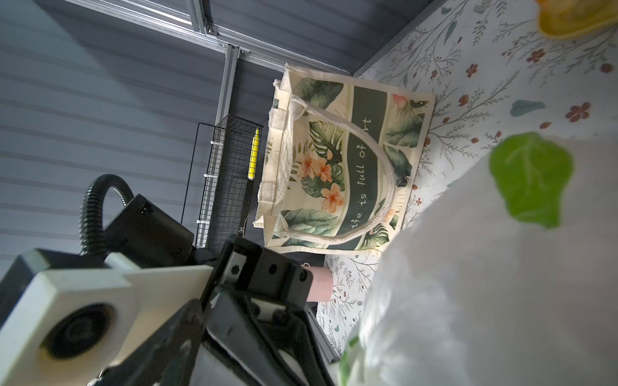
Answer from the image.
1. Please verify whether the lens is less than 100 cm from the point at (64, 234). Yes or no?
Yes
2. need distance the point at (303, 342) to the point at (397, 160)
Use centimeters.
32.9 cm
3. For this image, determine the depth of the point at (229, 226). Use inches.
25.2 in
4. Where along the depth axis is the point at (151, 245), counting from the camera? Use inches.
6.7 in
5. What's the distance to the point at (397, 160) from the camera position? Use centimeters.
37.7 cm
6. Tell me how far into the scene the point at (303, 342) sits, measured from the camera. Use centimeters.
12.9 cm
